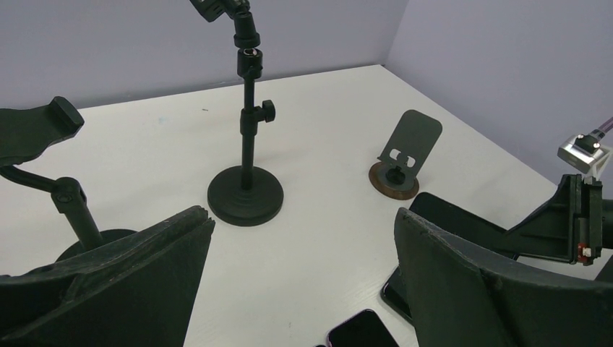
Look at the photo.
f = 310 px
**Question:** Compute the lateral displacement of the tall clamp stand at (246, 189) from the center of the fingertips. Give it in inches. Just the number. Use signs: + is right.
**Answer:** -3.6

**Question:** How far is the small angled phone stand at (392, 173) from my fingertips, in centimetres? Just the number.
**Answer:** 44.2

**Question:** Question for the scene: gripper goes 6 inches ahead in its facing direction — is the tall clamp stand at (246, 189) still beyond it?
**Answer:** Yes

